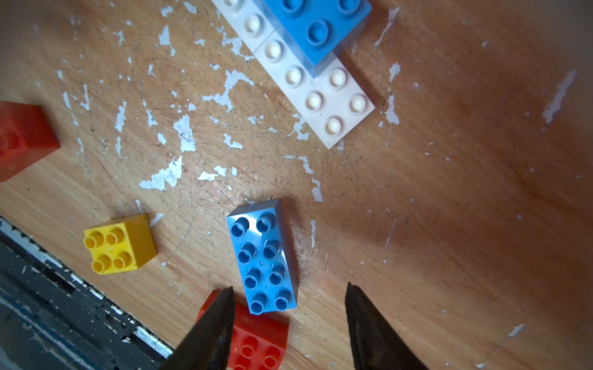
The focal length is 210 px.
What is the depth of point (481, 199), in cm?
13.1
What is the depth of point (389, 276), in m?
0.145
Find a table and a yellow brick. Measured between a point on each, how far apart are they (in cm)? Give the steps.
Table: pixel (448, 192), depth ≈ 13.3 cm
Yellow brick: pixel (120, 243), depth ≈ 14.0 cm
Gap in the image plane ≈ 21.9 cm
Depth gap = 14.0 - 13.3 = 0.7 cm
Distance = √(gap in the image plane² + depth gap²) = √(21.9² + 0.7²) = 21.9 cm
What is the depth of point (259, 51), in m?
0.114
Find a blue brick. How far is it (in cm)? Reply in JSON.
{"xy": [265, 259], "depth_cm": 12.8}
